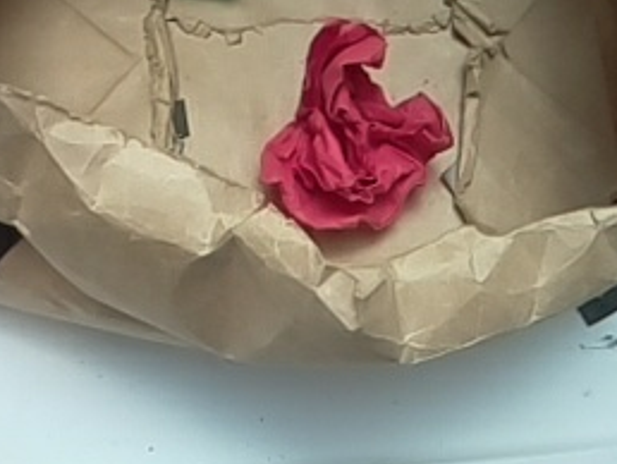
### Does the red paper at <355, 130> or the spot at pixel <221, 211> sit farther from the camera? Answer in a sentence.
The red paper at <355, 130> is further away.

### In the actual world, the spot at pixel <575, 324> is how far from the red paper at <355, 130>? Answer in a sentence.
The distance is about 105 mm.

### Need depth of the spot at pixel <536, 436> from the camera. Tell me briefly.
Somewhere near 276 mm.

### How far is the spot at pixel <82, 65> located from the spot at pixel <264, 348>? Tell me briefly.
Estimated: 153 mm.

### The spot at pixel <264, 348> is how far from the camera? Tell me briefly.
Estimated at 183 mm.

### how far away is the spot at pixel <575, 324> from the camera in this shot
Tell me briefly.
About 286 mm from the camera.

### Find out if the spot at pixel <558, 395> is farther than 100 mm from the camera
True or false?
true

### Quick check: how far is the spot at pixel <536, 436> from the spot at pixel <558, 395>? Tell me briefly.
About 16 mm, straight-line.

